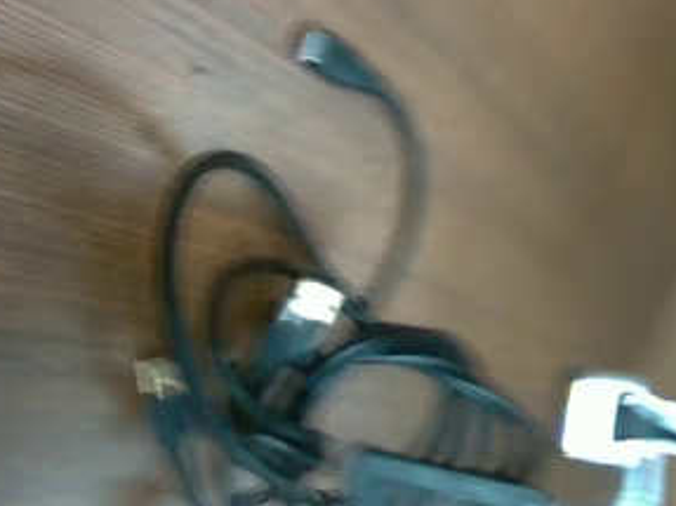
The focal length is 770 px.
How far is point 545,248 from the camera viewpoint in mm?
525

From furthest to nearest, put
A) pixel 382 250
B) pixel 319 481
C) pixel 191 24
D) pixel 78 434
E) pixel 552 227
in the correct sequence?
pixel 552 227
pixel 382 250
pixel 319 481
pixel 78 434
pixel 191 24

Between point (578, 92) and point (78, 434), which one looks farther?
point (578, 92)

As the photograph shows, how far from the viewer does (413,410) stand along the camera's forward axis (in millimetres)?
460

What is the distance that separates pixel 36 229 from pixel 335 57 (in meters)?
0.13

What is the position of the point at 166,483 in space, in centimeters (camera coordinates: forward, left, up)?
(31.7, 6.7, -9.3)

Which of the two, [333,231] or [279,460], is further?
[333,231]

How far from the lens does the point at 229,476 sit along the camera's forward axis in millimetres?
343

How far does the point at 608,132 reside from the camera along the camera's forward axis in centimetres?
54.2

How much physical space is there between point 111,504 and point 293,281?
0.360 feet

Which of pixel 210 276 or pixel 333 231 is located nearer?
pixel 210 276

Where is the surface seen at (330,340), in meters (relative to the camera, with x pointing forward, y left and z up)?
(0.341, 0.002, -0.038)

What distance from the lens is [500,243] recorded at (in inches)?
18.47

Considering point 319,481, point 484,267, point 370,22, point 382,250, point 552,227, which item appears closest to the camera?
point 370,22

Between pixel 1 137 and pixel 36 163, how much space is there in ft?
0.04

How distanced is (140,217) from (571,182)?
34.6cm

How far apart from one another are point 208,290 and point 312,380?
0.205 ft

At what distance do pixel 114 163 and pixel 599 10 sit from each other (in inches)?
13.12

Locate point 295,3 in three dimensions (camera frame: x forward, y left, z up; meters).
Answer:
(0.279, 0.014, 0.088)

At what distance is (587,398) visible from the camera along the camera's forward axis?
0.31 m

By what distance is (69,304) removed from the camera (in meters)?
0.25

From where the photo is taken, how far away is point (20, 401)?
0.832ft

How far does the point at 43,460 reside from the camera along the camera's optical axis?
268mm
